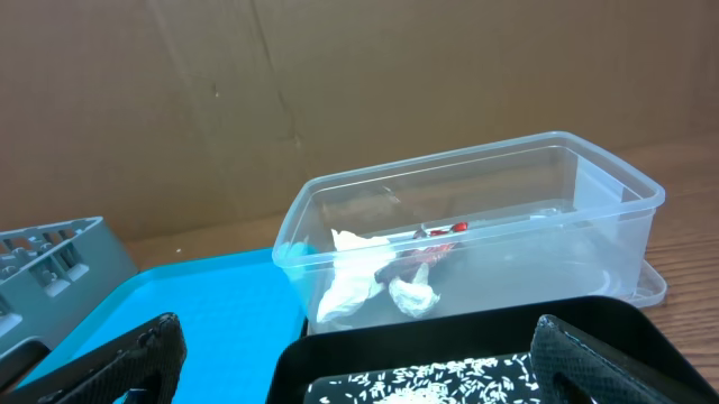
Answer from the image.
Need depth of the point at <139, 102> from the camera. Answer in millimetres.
591 millimetres, roughly.
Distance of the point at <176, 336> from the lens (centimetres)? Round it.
9 centimetres or so.
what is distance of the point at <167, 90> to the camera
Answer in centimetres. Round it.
The depth is 58 centimetres.
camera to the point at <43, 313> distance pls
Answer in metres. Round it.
About 0.44 metres from the camera.
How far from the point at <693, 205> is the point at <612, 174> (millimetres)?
roughly 172 millimetres
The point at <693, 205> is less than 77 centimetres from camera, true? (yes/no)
Yes
